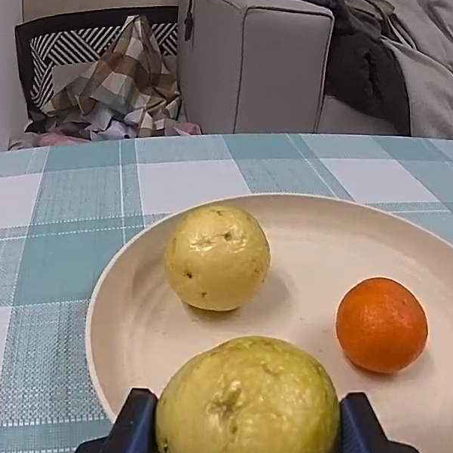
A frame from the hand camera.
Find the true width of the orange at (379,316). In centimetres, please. 3.8 centimetres.
